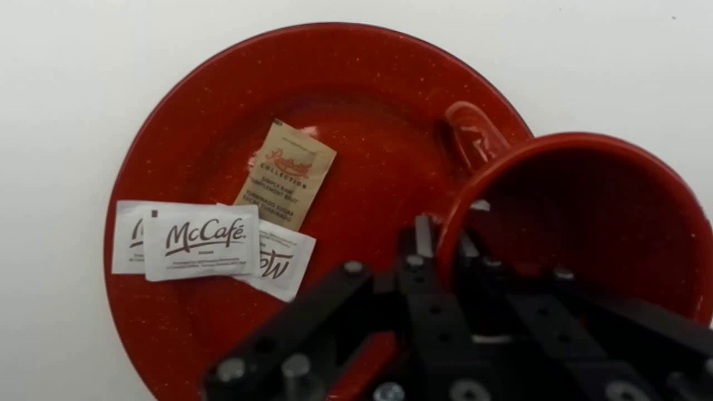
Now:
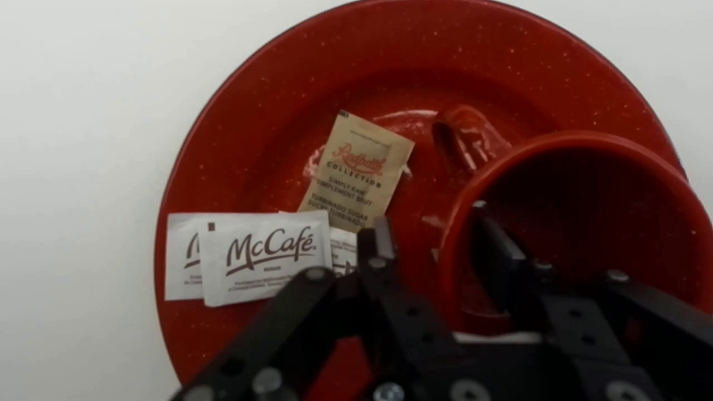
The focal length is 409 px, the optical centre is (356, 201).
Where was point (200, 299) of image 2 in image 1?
[142, 274]
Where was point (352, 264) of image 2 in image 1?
[277, 253]
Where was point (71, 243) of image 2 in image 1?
[35, 219]
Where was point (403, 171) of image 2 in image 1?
[326, 176]
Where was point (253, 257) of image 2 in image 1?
[189, 242]
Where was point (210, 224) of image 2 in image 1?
[154, 211]
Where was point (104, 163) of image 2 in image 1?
[67, 150]
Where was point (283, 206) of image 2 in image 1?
[222, 199]
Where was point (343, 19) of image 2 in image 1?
[278, 41]
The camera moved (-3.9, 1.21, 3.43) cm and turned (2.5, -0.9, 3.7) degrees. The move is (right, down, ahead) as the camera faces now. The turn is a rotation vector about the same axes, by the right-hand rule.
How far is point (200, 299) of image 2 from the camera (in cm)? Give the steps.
Match in image 1: (142, 274)
Lens distortion: small
Without the rotation = (142, 274) rotated by (-2.5, 0.9, -3.7) degrees = (154, 305)
Disparity in x = 154 - 200 = -46 px
Pixels from centre = 154 - 356 = -202 px
Depth = (focal length * move right - pixels from centre * move ahead) / disparity = (409 * (-3.9) - (-202) * 3.43) / (-46) = (-1595.1 - (-692.86)) / (-46) = -902.24 / (-46) = 19.6 cm
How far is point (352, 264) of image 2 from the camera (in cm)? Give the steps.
Match in image 1: (277, 253)
Lens distortion: small
Without the rotation = (277, 253) rotated by (-2.5, 0.9, -3.7) degrees = (287, 276)
Disparity in x = 287 - 352 = -65 px
Pixels from centre = 287 - 356 = -69 px
Depth = (focal length * move right - pixels from centre * move ahead) / disparity = (409 * (-3.9) - (-69) * 3.43) / (-65) = (-1595.1 - (-236.67)) / (-65) = -1358.43 / (-65) = 20.9 cm
